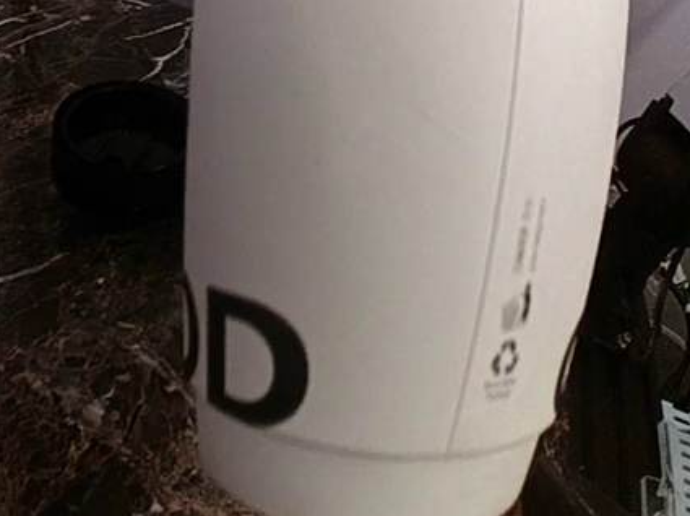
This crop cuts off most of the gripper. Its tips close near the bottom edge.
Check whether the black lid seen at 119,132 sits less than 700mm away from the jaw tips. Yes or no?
yes
